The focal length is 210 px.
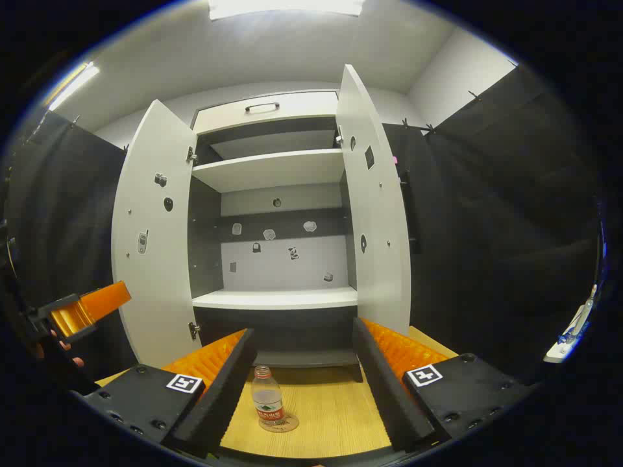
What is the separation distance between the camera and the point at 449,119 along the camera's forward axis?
91.3 centimetres

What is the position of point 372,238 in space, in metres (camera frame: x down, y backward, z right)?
(0.011, -0.407, 0.123)

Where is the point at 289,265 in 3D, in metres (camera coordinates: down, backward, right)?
(0.151, -0.846, -0.092)

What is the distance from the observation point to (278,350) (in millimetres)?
580

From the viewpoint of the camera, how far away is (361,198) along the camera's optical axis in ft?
1.534

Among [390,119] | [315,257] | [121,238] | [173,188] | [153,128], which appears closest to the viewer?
[121,238]

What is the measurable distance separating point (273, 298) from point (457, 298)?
1.010 metres

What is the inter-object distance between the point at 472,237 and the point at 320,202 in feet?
2.736

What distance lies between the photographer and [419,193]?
1019mm

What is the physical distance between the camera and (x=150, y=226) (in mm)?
377

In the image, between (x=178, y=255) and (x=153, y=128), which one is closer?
(x=153, y=128)

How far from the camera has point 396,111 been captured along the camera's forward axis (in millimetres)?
1584

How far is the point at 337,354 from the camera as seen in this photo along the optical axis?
546mm

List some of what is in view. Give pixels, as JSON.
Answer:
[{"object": "wooden table", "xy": [328, 415]}, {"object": "bottle", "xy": [268, 402]}]

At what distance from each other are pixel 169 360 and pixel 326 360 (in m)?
0.443

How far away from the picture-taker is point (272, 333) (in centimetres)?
72.2

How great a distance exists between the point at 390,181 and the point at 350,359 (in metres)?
0.554

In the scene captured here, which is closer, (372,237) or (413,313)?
(372,237)
